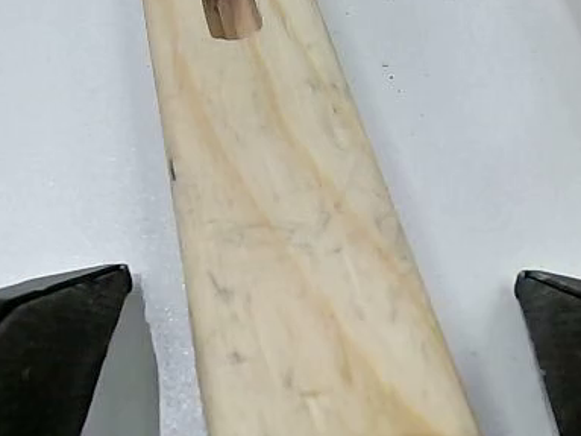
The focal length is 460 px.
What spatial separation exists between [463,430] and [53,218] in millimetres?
100

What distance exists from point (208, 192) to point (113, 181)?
1.90 inches

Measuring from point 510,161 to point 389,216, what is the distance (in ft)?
0.174

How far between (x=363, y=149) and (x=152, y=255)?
0.055 m

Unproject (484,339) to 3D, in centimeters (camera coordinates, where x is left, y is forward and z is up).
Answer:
(-4.0, 9.1, -2.5)

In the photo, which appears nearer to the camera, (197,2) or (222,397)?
(222,397)

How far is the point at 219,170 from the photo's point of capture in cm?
8.1

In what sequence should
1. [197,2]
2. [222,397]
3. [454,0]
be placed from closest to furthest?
[222,397] → [197,2] → [454,0]

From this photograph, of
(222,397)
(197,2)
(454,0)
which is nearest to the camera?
(222,397)

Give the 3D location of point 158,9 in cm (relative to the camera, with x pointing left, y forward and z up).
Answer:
(2.6, 9.9, 4.1)

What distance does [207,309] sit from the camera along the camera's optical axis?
0.069 m

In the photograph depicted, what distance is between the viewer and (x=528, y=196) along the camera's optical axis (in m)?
0.105

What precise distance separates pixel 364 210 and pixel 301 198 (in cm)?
1.1

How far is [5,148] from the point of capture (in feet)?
0.407

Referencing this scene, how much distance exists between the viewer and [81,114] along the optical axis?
0.127 meters

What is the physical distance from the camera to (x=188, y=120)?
0.086 m

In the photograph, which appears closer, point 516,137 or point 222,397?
point 222,397

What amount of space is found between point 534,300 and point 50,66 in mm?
134

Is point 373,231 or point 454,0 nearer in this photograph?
point 373,231

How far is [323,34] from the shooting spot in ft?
0.308

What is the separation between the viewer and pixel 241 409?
0.061 m

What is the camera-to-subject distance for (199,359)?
0.067m

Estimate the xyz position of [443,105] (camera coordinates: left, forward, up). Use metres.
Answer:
(-0.040, 0.118, 0.029)
